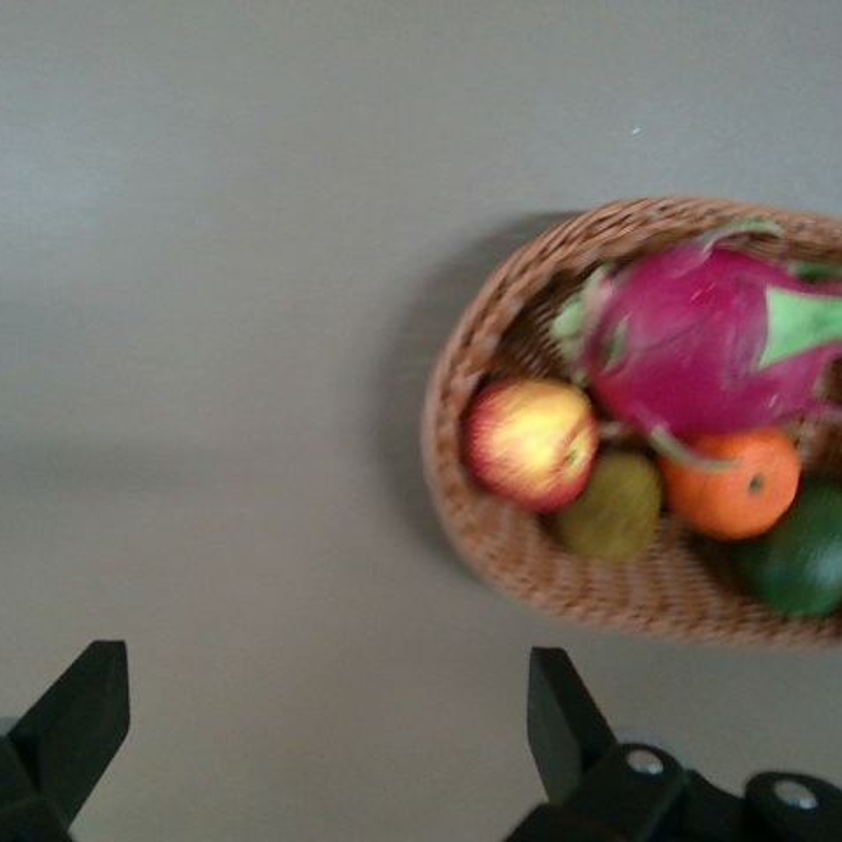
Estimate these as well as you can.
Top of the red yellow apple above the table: 0.078 meters
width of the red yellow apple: 0.071 meters
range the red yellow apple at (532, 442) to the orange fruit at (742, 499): 0.119 meters
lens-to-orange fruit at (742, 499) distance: 0.362 meters
